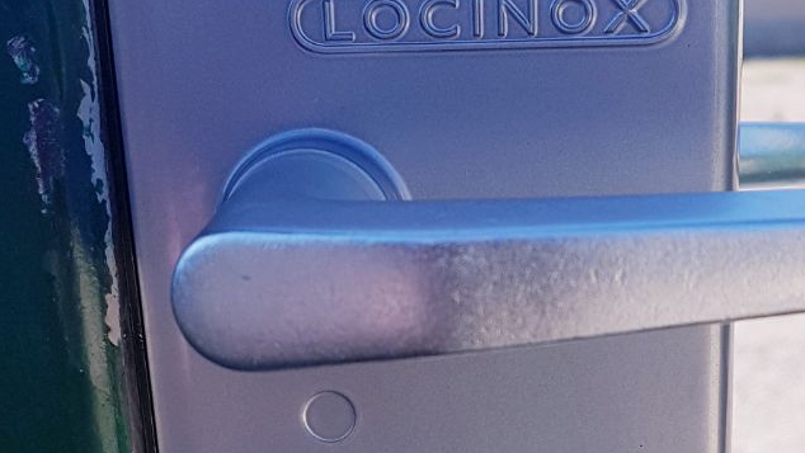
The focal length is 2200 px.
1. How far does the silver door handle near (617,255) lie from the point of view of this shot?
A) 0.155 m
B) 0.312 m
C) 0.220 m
B) 0.312 m
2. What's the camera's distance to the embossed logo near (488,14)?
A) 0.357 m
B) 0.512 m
A) 0.357 m
